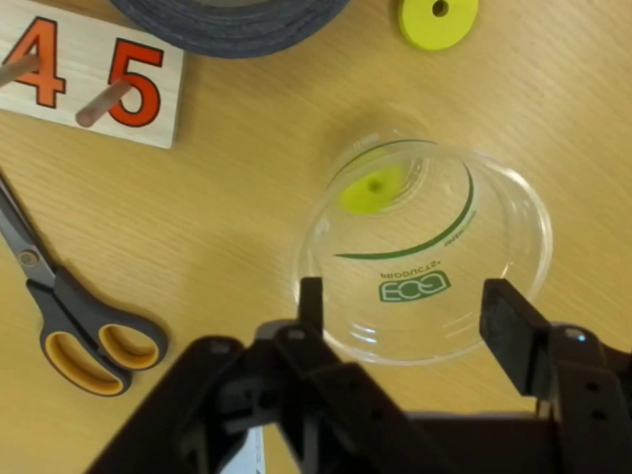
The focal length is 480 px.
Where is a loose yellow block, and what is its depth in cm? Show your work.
Pixel: (434, 33)
Opposite edges: (399, 25), (473, 25)
Size in pixels = 473 - 399 = 74 px
Physical size ≈ 3.4 cm
Depth = focal length · physical size / size in pixels = 480 · 3.4 / 74 = 22.1 cm
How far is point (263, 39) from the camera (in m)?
0.19
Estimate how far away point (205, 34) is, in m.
0.19
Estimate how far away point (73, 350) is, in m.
0.33
